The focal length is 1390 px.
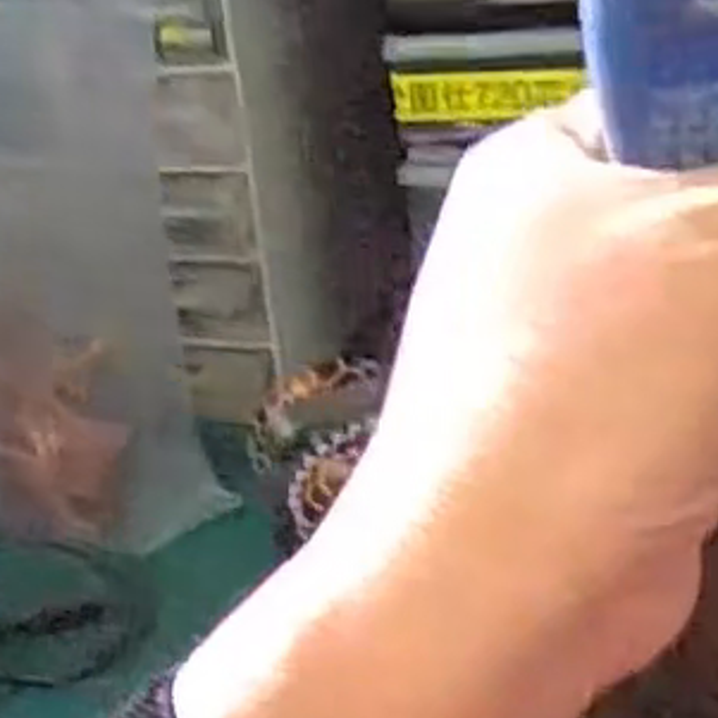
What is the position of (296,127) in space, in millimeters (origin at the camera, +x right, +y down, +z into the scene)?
(-36, -133, 819)

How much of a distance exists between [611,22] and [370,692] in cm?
9.9

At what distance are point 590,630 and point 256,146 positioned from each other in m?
0.61

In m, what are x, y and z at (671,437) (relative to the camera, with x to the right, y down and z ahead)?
(0.043, 0.011, 0.192)

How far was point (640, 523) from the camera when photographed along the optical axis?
0.20 metres

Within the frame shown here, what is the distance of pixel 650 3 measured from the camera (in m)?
0.20

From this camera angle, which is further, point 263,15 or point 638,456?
point 263,15

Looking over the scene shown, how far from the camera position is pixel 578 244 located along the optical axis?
20.3cm

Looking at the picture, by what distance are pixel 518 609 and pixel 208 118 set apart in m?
0.60

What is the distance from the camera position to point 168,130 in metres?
0.74

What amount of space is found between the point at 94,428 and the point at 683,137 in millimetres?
597

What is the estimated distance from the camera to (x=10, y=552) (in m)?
0.74

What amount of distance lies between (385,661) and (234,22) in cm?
61.9

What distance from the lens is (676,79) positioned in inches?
7.96

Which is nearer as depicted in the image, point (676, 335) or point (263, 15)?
point (676, 335)

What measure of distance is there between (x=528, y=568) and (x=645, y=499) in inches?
0.75

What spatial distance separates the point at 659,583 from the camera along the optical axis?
0.20 meters

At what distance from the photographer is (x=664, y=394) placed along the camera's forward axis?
191mm

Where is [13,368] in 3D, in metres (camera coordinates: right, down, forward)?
(-0.191, 0.005, 0.767)

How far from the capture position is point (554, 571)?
19.2cm
